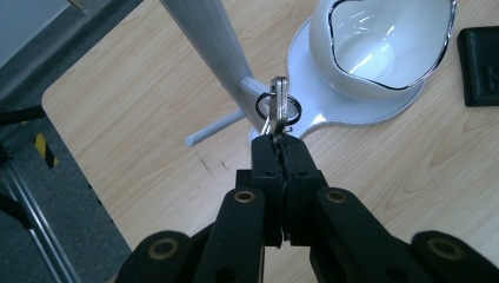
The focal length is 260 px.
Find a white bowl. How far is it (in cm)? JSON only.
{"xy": [378, 39], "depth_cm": 31.1}
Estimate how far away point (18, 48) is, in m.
1.149
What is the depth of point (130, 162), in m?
0.357
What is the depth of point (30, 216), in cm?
108.4
